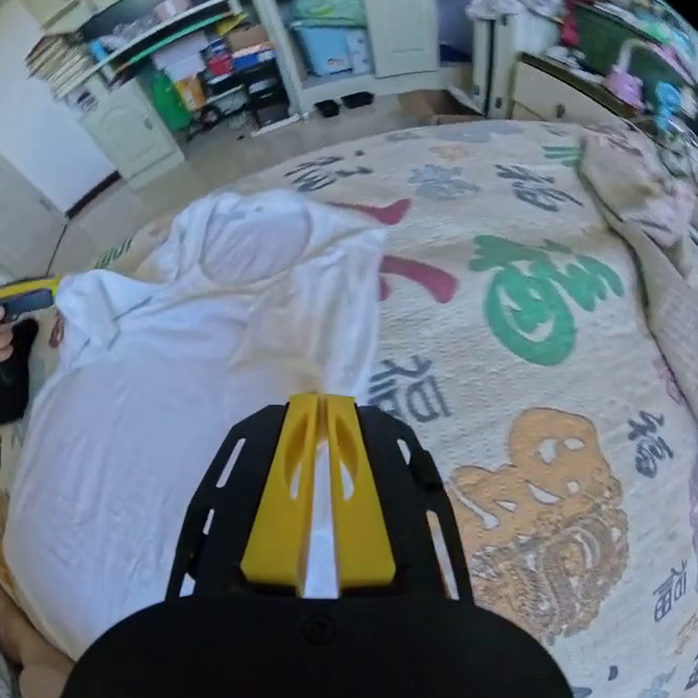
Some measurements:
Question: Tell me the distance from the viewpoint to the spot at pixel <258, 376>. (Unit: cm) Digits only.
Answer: 23.5

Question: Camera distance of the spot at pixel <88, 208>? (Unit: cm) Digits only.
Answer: 165.7

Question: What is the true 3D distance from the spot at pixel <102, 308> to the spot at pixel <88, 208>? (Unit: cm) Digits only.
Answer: 248.6

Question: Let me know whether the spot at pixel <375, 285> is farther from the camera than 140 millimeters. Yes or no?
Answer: Yes

